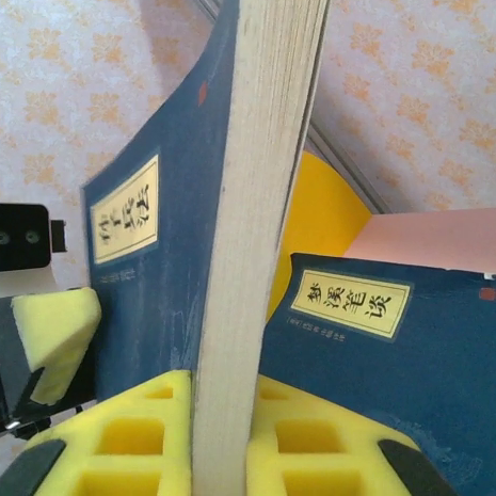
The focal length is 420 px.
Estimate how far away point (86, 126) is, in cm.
67.0
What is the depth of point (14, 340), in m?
0.186
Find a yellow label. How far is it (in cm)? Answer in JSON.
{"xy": [364, 304], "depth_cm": 24.3}
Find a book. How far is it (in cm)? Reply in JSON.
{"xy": [441, 354], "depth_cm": 18.4}
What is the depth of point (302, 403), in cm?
7.5
